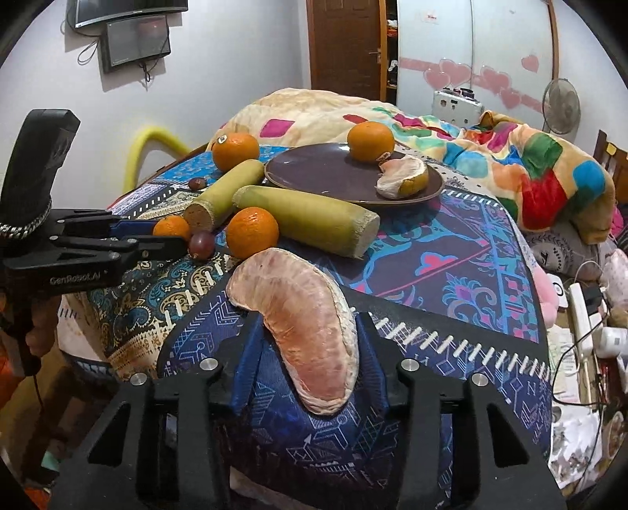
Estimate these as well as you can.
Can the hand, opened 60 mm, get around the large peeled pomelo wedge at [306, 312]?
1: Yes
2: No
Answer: 1: Yes
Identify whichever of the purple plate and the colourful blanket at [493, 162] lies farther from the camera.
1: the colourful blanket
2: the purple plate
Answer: 1: the colourful blanket
